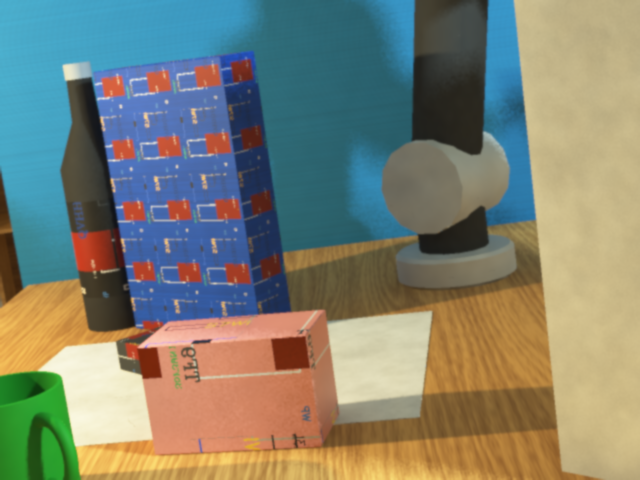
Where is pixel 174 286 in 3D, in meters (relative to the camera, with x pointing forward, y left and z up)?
(1.236, 0.157, -0.050)

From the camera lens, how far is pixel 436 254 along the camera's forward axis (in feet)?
4.24

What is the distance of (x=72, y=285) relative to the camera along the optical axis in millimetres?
1586

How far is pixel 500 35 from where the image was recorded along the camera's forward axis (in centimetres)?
156.4

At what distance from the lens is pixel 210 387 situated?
0.86 metres

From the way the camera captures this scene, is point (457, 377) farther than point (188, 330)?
Yes

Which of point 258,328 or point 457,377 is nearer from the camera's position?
point 258,328

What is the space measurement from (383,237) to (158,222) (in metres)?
0.47

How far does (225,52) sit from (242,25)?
4.4 centimetres

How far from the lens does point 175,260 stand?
4.021ft

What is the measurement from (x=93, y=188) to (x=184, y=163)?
0.445ft

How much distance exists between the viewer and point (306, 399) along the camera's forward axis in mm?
842

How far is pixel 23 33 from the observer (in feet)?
5.18

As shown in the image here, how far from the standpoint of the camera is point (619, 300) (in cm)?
69.0

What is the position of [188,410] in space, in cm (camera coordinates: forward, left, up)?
(86.4, 10.0, -12.9)

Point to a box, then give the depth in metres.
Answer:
[240,383], 0.851 metres

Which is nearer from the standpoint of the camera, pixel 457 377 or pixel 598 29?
pixel 598 29

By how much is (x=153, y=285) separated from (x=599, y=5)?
0.71 metres
